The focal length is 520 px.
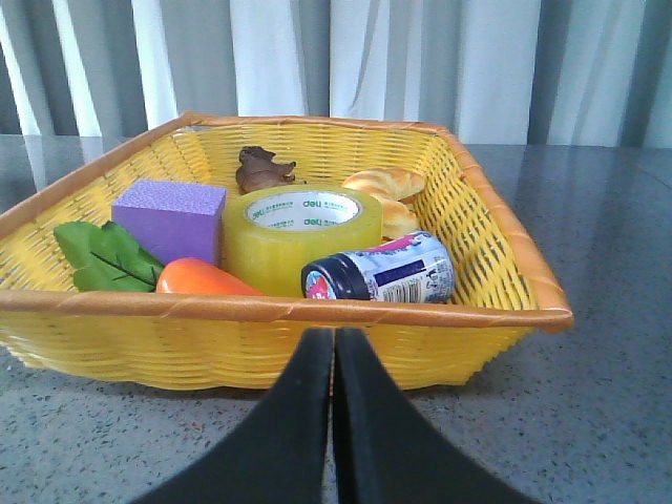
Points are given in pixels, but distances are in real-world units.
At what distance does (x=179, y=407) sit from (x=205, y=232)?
10.6 cm

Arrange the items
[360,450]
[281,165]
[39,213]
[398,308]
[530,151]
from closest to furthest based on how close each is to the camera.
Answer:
[360,450] < [398,308] < [39,213] < [281,165] < [530,151]

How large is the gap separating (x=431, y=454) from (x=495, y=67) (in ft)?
2.29

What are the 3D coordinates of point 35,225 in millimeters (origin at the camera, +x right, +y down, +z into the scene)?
(-175, -9, 307)

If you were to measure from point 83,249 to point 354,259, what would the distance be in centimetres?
14.9

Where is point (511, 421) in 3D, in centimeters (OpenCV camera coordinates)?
(8.7, 8.9, 25.4)

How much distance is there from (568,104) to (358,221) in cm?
50.1

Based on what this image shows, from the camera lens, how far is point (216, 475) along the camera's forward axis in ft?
0.20

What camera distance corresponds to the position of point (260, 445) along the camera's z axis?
0.07 metres

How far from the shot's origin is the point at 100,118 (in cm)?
76.7

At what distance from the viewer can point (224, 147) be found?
1.796 ft

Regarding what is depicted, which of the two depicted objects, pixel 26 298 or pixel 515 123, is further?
pixel 515 123

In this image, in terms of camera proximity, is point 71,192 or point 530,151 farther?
point 530,151

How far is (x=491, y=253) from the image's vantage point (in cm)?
29.3

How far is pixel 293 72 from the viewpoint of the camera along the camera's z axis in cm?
71.2

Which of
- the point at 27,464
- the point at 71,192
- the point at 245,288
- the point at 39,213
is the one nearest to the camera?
the point at 27,464

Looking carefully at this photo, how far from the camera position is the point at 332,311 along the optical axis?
209mm

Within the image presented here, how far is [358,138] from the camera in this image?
545mm

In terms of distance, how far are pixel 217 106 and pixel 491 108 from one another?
1.303 feet

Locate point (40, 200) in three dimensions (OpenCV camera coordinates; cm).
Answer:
(-17.8, -2.4, 31.9)

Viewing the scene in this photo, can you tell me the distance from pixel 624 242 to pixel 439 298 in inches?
9.16

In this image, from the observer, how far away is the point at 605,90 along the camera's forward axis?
674 mm

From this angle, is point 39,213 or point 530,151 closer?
point 39,213
